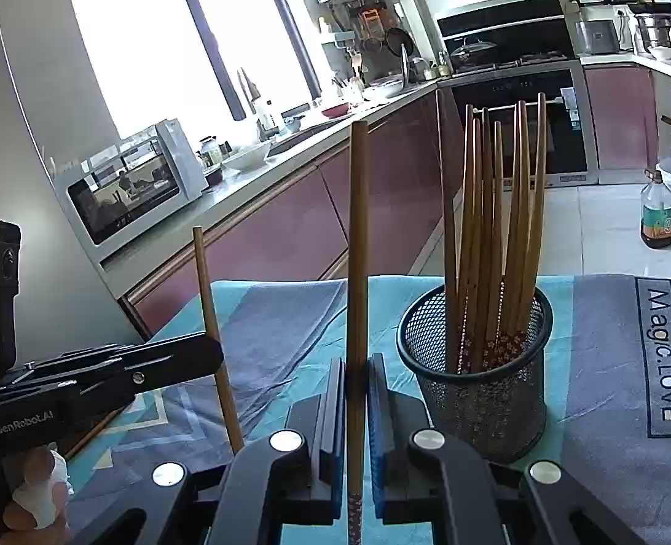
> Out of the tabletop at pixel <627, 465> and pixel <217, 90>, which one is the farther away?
Pixel <217, 90> is further away.
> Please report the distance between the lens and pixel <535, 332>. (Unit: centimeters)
It's about 18.2 cm away.
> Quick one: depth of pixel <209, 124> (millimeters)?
1593 mm from the camera.
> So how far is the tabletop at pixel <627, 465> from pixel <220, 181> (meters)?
Around 1.250 m, point to point.
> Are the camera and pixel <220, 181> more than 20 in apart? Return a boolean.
True
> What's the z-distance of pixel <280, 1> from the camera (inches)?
Around 75.7 in.
